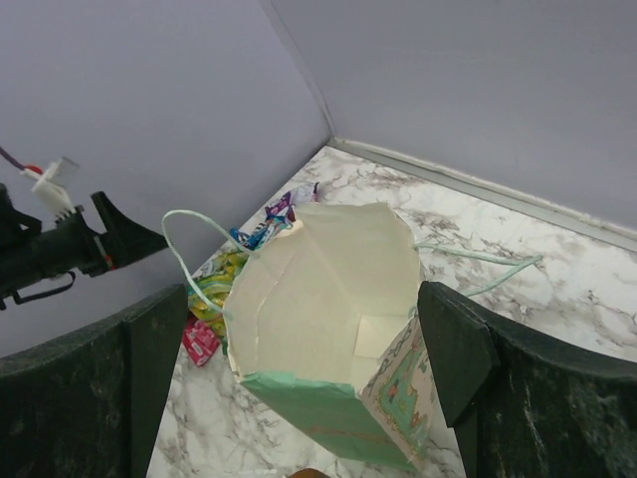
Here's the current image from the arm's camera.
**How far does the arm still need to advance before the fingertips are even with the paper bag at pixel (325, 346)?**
approximately 5.8 in

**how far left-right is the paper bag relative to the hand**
0.7 in to the right

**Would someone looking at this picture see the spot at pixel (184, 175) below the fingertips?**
no

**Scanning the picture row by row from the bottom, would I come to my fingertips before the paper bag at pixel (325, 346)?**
no

